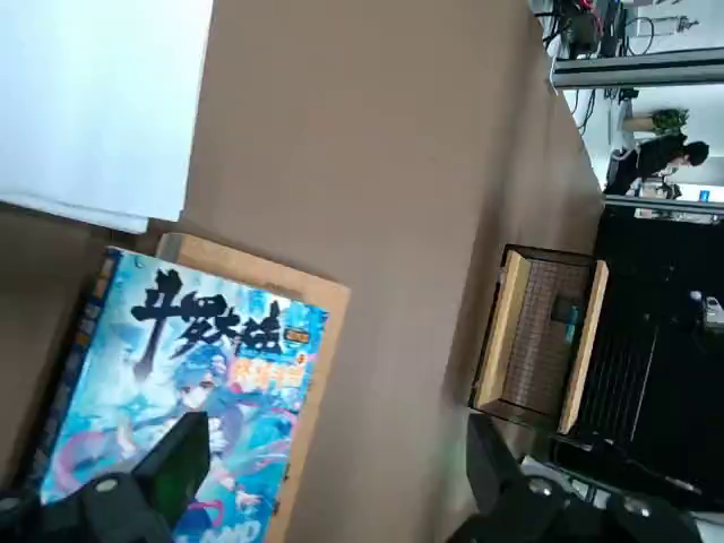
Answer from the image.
The distance between the lens and the cover seen at (186, 373) is 8.9 inches.
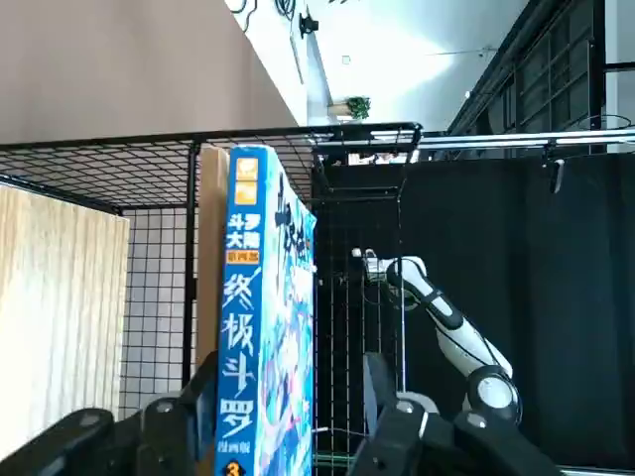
The distance between the lens and the book seen at (260, 327) is 5.4 inches.
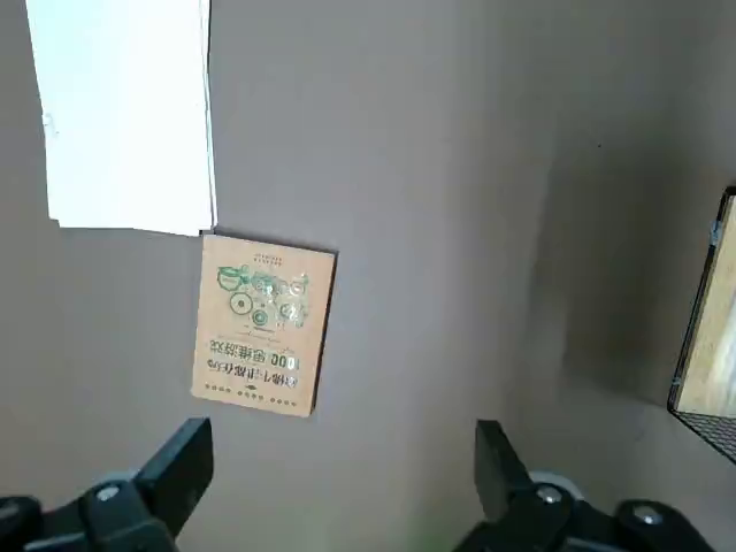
The distance between the lens and the table seen at (403, 344) is 23.7 inches.
